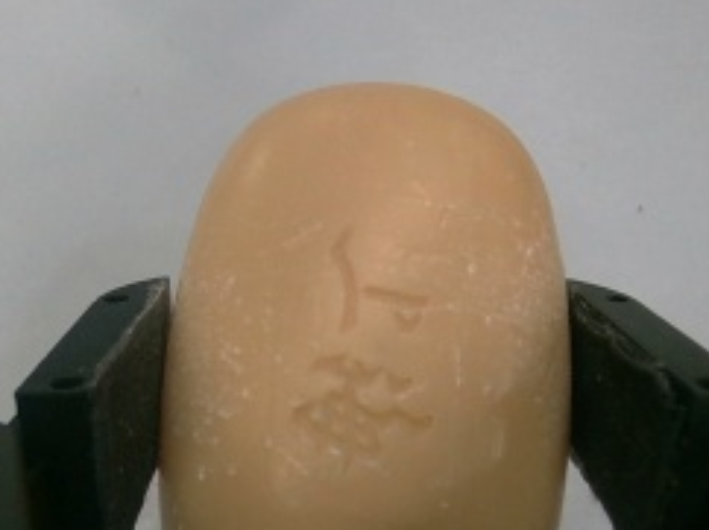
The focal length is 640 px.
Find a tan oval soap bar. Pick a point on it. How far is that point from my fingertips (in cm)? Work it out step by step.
Where the fingertips would meet: pixel (347, 312), depth ≈ 10.8 cm
Tan oval soap bar: pixel (367, 376), depth ≈ 7.5 cm
Forward = object depth - fingertip depth = 7.5 - 10.8 = -3.3 cm
Right of the fingertips ≈ 0.1 cm
Down from the fingertips ≈ 0.9 cm
Distance = √(forward² + right² + down²) = √((-3.3)² + 0.1² + 0.9²) = 3.4 cm
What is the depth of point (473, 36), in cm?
18.7
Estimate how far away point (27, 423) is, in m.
0.071
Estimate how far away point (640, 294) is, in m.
0.168
